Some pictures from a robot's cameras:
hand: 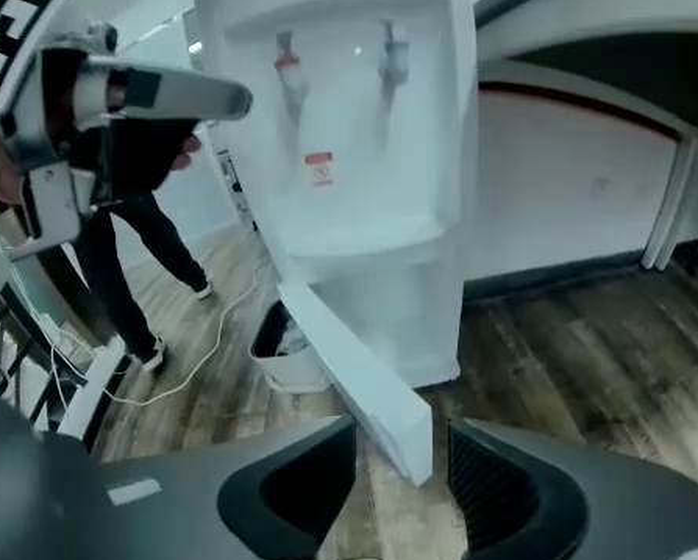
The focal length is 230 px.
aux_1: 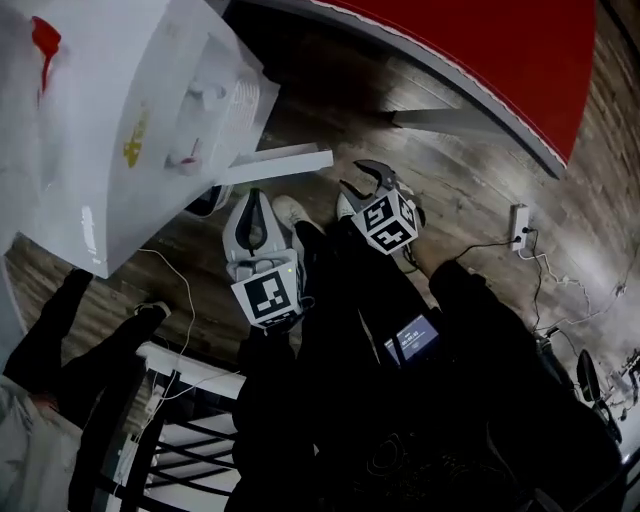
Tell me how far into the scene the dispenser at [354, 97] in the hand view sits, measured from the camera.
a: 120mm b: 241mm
b: 241mm
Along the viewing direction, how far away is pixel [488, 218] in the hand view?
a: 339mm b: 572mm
b: 572mm
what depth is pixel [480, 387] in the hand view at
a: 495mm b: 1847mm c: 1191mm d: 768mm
a: 495mm
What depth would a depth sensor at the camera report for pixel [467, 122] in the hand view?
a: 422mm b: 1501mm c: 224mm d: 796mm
c: 224mm
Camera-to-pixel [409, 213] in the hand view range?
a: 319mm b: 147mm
a: 319mm
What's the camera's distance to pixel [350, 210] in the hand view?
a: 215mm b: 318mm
b: 318mm
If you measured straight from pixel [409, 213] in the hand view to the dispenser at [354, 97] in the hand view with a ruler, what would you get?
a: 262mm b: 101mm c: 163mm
c: 163mm
